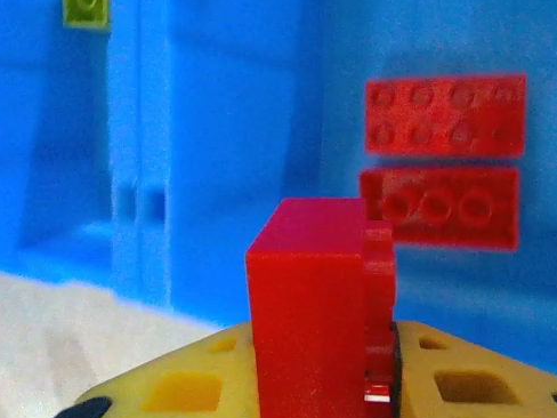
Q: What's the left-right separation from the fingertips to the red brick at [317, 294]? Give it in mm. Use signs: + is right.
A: -2
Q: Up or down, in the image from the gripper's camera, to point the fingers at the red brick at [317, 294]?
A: up
